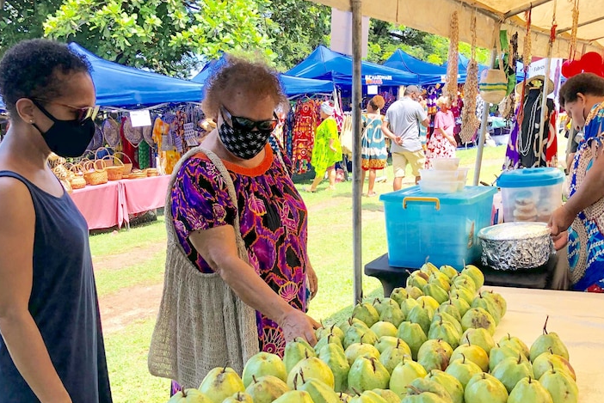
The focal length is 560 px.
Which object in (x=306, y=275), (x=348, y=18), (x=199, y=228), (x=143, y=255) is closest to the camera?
(x=199, y=228)

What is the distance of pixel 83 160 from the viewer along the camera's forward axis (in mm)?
9434

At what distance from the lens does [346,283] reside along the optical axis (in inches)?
232

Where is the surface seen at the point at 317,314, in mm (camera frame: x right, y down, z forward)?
(145, 1022, 5059)

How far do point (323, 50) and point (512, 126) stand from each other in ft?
25.9

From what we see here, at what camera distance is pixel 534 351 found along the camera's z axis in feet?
5.53

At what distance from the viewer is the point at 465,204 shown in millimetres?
2822

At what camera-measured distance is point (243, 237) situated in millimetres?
2068

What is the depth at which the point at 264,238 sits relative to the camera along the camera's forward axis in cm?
211

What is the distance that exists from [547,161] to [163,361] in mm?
5090

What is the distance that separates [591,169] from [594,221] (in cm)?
29

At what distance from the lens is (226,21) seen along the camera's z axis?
14290 millimetres

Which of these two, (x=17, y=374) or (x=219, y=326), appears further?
(x=219, y=326)

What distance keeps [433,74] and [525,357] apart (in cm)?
1460

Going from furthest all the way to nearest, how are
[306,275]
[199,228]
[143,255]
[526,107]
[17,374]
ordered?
[143,255]
[526,107]
[306,275]
[199,228]
[17,374]

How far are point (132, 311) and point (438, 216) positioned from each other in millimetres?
3491

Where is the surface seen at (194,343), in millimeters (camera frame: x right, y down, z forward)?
(-407, 540, 2138)

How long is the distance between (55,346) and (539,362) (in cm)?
141

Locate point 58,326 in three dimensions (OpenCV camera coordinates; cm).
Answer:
(-73, 38, 171)

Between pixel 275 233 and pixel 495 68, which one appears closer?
pixel 275 233

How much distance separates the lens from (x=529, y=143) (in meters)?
5.83

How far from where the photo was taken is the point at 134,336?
4.73 metres
